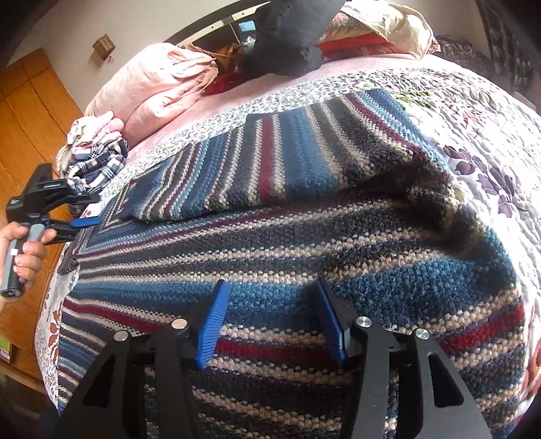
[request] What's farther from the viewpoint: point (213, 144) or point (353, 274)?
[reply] point (213, 144)
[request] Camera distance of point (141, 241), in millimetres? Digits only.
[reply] 214
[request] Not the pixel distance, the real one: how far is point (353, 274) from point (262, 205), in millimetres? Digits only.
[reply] 92
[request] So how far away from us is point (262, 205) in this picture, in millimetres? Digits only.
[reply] 167
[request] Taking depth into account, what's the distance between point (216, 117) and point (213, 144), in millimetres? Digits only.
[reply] 231
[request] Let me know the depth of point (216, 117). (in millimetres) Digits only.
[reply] 430
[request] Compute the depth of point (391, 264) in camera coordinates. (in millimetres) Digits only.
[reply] 96
